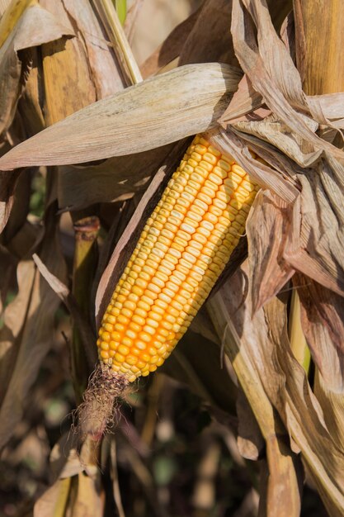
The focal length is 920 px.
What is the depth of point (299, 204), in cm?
56.9
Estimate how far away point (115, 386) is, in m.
0.589
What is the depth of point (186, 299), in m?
0.588
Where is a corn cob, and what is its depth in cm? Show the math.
Location: (176, 261)
Opposite edges: (119, 373), (229, 157)
Apparent span = sqrt((229 - 119)**2 + (373 - 157)**2) = 242 px
Actual span ~ 15.5 cm
Distance = focal length * actual span / apparent span = 920 * 15.5 / 242 = 58.9 cm
